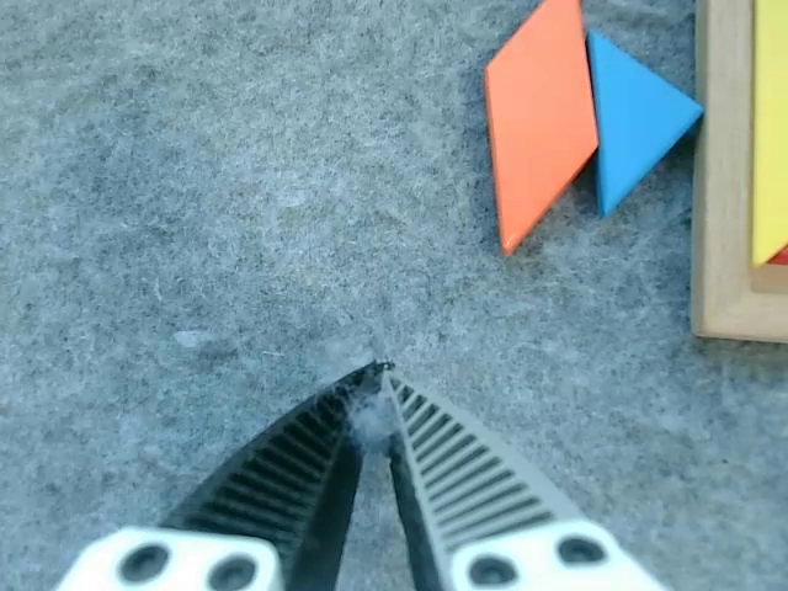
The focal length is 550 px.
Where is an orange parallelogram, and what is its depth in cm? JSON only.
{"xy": [538, 117], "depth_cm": 13.5}
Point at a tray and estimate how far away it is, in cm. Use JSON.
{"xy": [720, 246], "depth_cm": 12.4}
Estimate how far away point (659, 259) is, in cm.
13.5
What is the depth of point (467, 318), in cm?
14.0
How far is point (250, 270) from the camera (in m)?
0.152
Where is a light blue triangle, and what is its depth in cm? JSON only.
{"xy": [634, 117], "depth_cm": 13.1}
